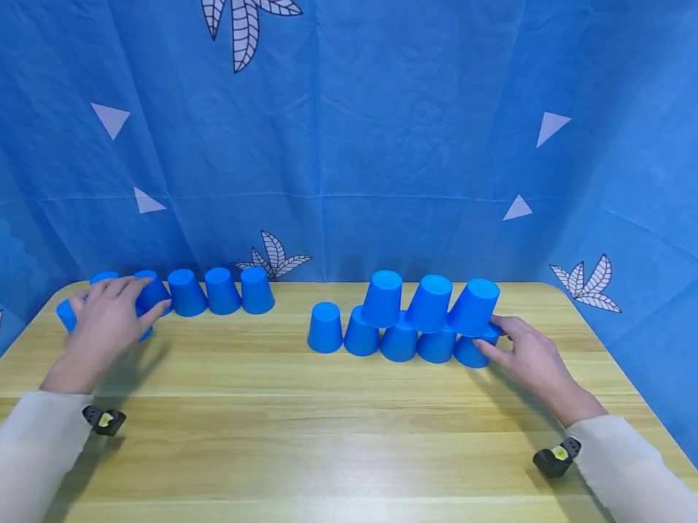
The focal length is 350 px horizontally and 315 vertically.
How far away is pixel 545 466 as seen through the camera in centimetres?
42.9

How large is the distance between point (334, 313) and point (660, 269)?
0.490 meters

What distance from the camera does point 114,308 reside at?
0.434m

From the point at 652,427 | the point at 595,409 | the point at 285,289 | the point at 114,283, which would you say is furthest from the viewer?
the point at 285,289

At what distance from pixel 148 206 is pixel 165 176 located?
0.079m

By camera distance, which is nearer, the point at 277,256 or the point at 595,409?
the point at 595,409

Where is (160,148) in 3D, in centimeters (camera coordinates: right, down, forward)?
(-27.6, -18.3, 50.8)

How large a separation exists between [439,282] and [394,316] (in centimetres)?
9.1

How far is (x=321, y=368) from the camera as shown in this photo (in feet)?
1.854

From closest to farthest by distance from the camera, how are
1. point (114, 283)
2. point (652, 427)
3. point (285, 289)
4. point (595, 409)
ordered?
point (595, 409), point (114, 283), point (652, 427), point (285, 289)

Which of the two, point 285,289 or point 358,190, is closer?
point 358,190

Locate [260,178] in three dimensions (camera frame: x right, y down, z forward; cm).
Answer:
(-14.3, -14.8, 56.1)

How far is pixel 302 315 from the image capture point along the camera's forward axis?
25.83 inches

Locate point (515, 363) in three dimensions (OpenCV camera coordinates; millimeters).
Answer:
(223, 153, 483)

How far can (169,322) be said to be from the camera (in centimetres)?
62.1

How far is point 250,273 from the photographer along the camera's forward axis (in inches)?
24.08

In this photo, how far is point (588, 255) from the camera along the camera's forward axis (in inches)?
25.55

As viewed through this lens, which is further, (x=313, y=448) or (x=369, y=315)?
(x=369, y=315)

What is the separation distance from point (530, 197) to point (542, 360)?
297mm

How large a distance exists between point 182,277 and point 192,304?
0.059 meters

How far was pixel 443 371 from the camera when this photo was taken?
0.574 meters

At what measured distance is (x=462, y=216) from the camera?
0.624m

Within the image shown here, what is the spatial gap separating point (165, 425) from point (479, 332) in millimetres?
471
